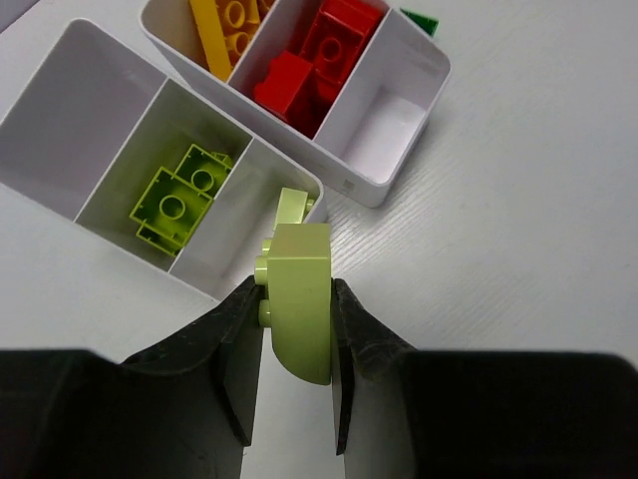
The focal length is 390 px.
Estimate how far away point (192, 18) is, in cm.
21.9
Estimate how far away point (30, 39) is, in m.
0.354
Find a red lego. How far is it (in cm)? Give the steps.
Position in the image: (344, 25)
Edges: (309, 35), (355, 61)
Size in pixels = sqrt((355 - 309)**2 + (61 - 35)**2) = 53 px
Actual size ~ 3.2 cm
Distance from the camera = focal length * actual size / size in pixels = 390 * 3.2 / 53 = 23.5 cm
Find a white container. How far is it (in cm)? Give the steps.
Position in the image: (98, 119)
Edges: (115, 243), (208, 103)
Size in pixels = sqrt((208 - 115)**2 + (243 - 103)**2) = 168 px
Actual size ~ 9.4 cm
Distance from the camera = focal length * actual size / size in pixels = 390 * 9.4 / 168 = 21.8 cm
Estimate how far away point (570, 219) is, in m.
0.288
